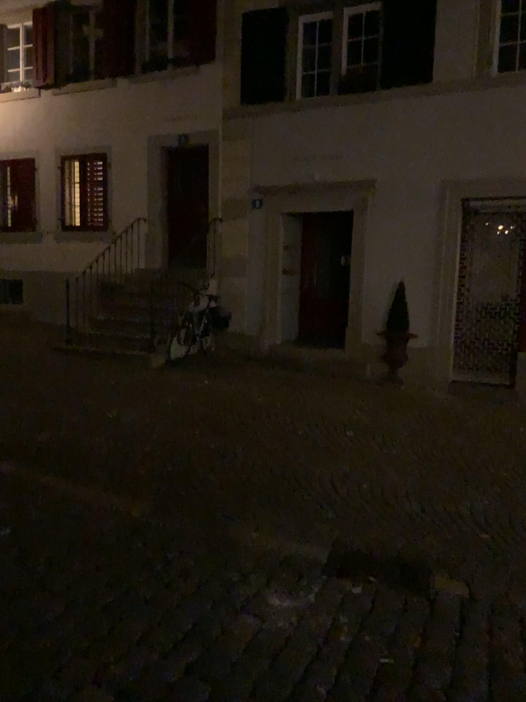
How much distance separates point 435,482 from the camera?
15.1ft

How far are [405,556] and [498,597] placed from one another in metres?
0.54

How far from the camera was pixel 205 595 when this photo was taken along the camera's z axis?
2693mm

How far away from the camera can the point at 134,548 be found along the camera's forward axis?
3072 mm

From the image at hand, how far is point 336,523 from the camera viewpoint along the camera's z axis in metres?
3.70

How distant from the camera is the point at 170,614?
8.16 ft

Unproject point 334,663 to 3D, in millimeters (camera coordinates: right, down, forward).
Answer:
(282, 1247, 2273)

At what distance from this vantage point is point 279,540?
337 cm

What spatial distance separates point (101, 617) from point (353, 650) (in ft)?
3.43

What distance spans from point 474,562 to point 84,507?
2324 millimetres

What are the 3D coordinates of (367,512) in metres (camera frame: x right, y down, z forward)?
(0.71, 1.14, 3.93)

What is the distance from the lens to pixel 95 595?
2566 millimetres

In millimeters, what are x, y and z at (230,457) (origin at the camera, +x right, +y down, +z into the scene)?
(-261, 939, 4781)

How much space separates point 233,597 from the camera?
269 centimetres

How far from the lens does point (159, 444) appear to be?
16.3 feet
